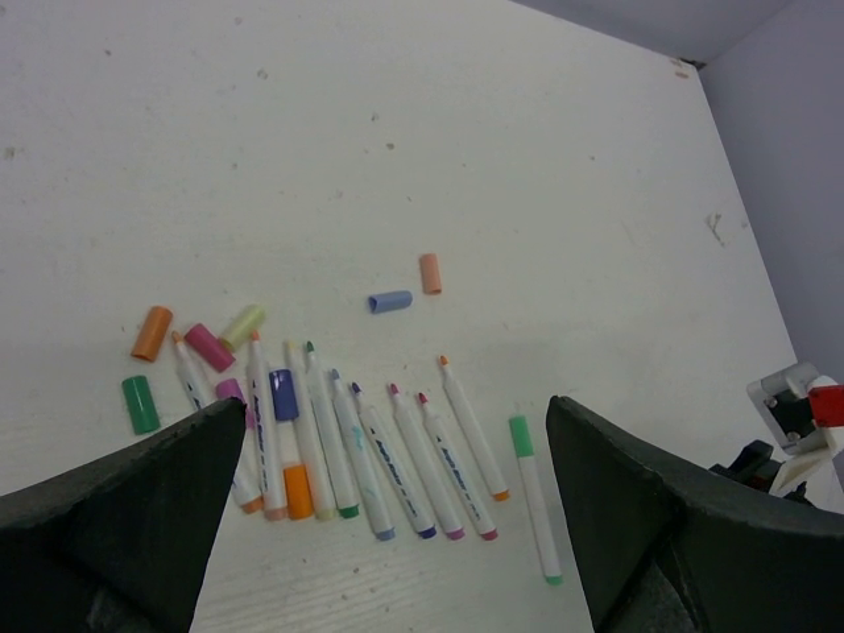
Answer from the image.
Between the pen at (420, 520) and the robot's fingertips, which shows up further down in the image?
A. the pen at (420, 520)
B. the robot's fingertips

A. the pen at (420, 520)

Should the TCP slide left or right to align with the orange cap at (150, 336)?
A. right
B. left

B. left

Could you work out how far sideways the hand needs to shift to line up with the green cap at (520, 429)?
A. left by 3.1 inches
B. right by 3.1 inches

B. right by 3.1 inches

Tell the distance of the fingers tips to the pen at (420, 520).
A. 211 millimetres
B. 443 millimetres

A. 211 millimetres

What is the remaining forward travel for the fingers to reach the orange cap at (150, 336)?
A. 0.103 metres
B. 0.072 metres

A. 0.103 metres

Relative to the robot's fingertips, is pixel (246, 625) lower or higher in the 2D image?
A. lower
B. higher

A. lower

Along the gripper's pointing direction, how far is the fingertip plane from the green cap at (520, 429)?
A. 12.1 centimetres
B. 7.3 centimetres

A. 12.1 centimetres

